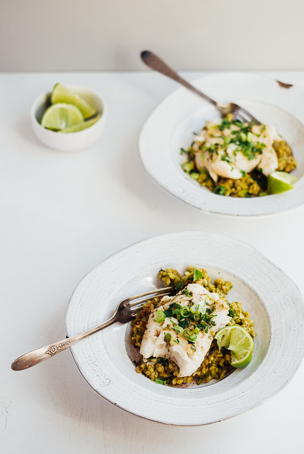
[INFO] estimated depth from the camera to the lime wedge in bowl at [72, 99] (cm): 89
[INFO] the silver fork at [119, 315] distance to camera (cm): 66
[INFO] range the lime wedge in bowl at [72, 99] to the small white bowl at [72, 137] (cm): 7
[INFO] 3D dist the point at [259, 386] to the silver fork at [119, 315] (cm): 15
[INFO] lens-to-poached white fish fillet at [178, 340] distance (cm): 64
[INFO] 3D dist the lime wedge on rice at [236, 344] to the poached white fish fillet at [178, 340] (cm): 5
